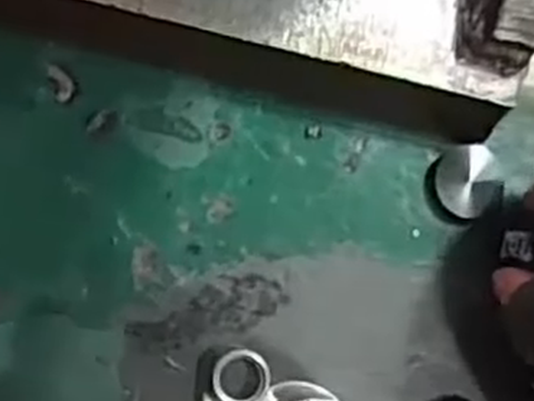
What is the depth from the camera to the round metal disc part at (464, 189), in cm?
32.1
